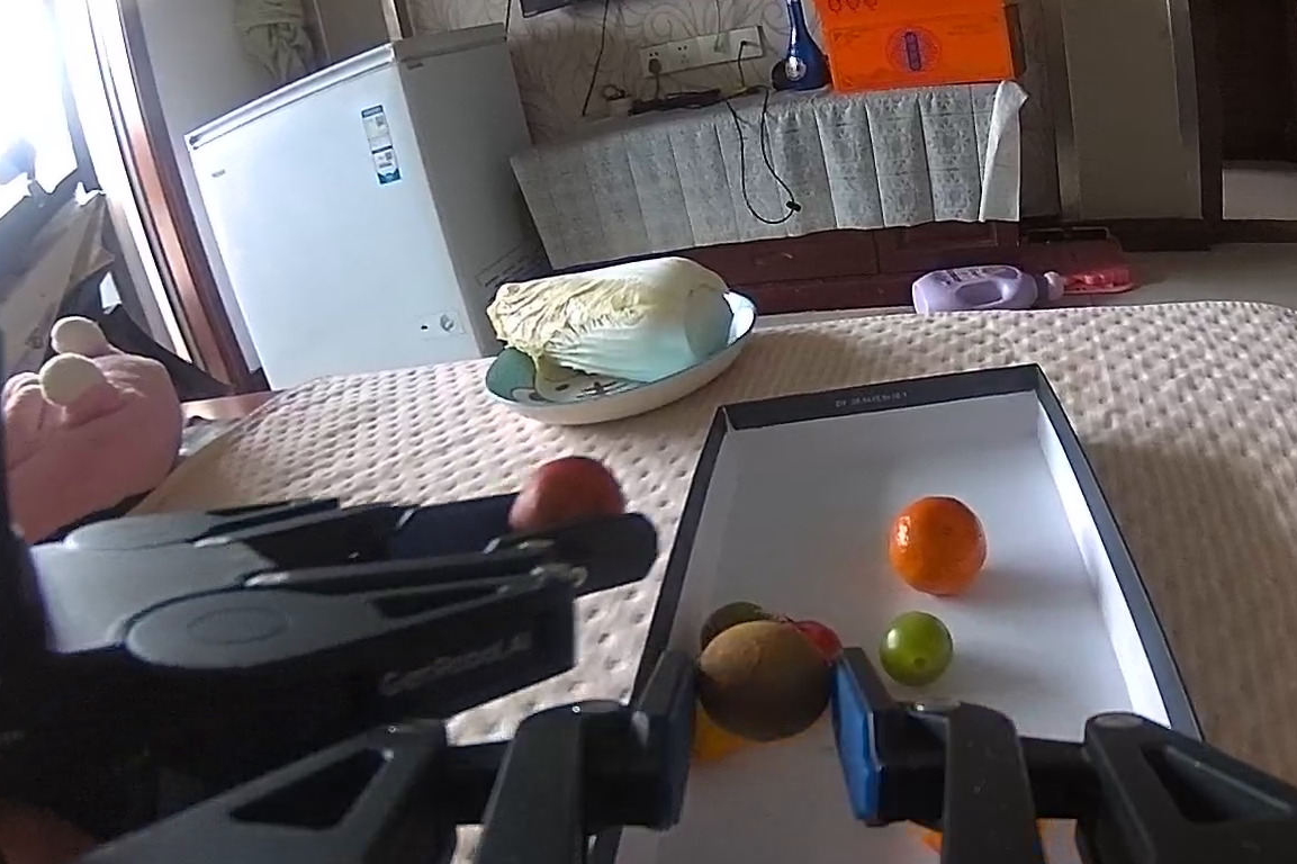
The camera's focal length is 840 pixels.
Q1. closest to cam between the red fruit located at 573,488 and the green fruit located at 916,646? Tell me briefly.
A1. Looks like the red fruit.

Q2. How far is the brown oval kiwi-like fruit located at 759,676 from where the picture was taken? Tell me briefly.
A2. It's about 5.0 inches away.

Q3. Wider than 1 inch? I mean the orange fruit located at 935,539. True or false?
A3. True.

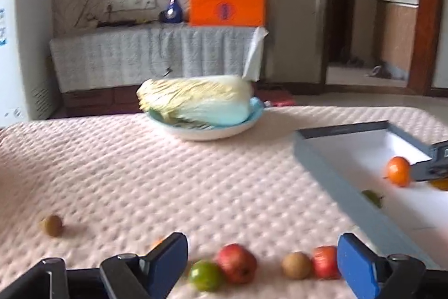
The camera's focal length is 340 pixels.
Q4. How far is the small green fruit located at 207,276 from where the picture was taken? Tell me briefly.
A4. It's about 10.6 inches away.

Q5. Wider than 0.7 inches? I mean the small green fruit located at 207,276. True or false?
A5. True.

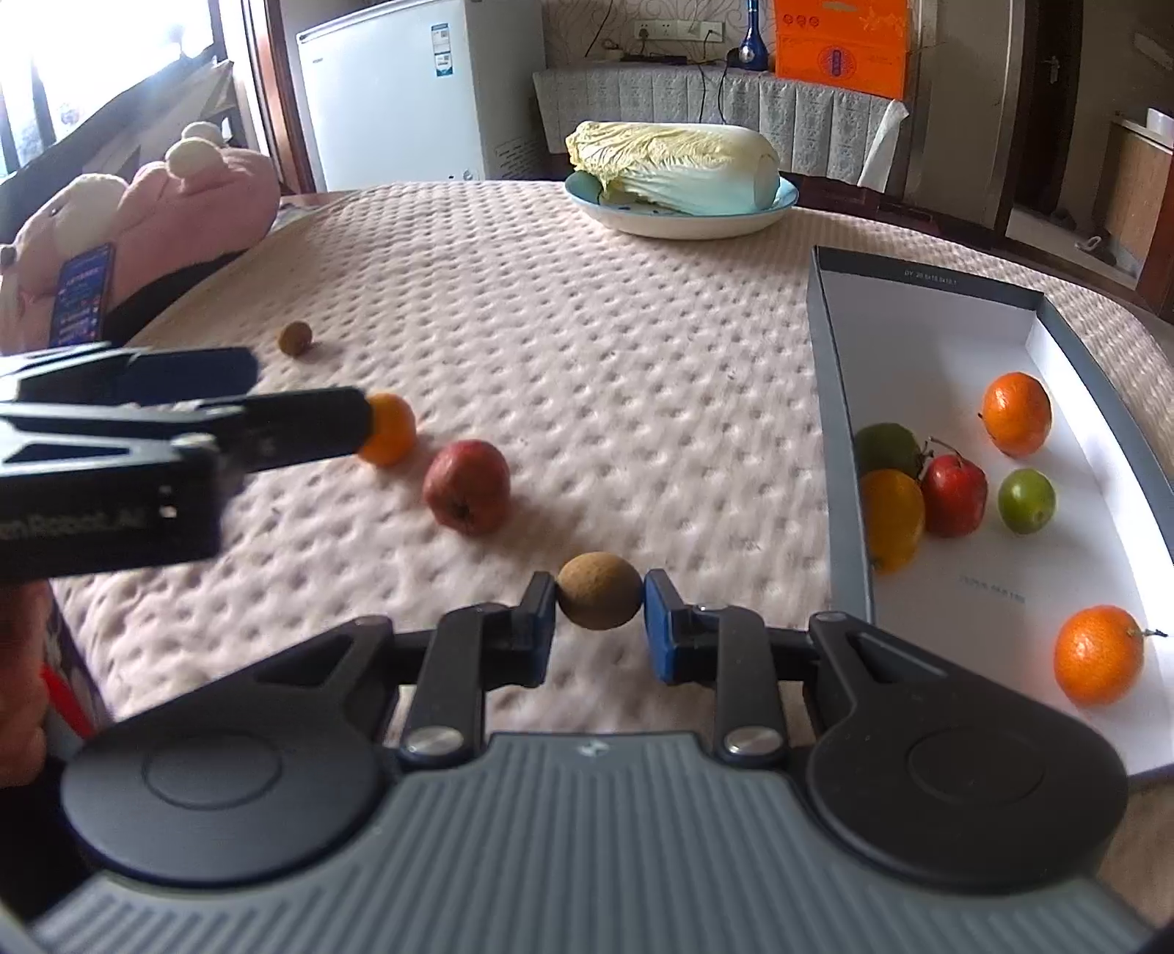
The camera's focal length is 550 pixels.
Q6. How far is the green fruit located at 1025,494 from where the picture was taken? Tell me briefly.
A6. It's about 6.7 inches away.

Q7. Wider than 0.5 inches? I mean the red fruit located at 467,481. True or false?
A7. True.

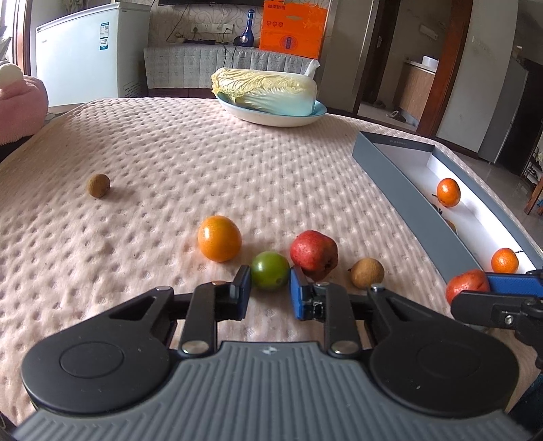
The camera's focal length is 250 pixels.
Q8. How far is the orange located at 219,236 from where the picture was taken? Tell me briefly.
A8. It's about 6.7 inches away.

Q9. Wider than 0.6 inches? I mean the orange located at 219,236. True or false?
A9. True.

